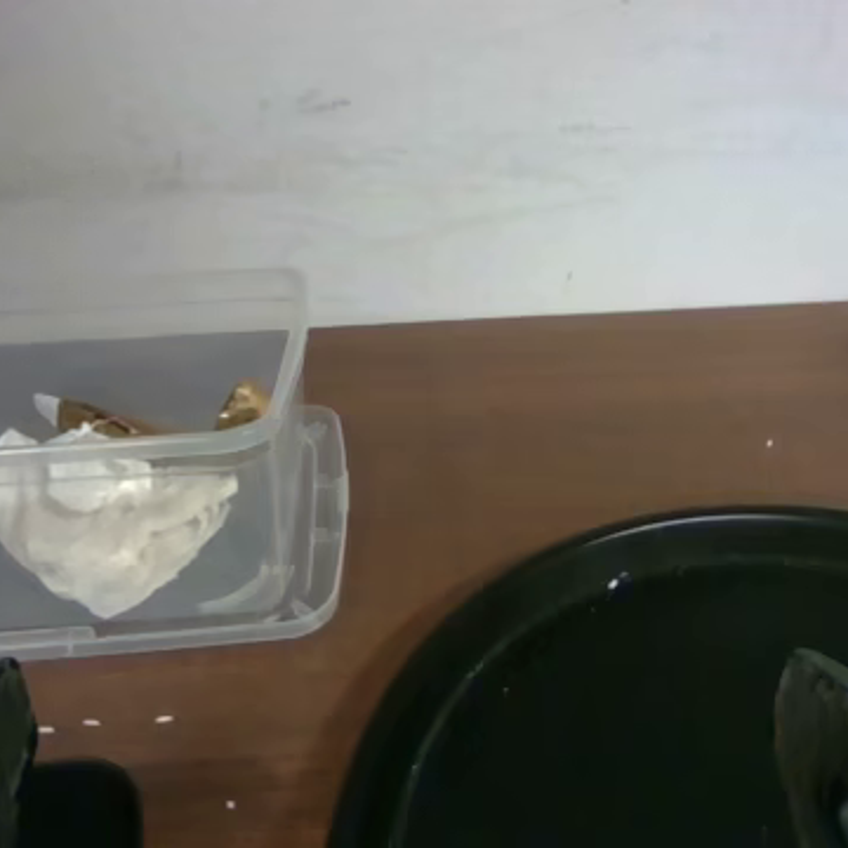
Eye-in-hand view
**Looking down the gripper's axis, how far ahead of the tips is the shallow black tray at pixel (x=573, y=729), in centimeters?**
13.4 centimetres

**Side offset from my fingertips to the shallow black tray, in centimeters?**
6.1 centimetres right

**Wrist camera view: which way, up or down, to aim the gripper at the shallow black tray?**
down

